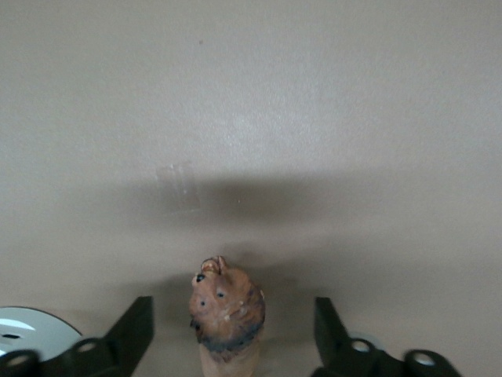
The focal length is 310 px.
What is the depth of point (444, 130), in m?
0.182
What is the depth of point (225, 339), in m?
0.122
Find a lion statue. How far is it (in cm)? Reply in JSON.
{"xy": [227, 312], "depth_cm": 12.1}
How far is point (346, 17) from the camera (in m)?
0.176
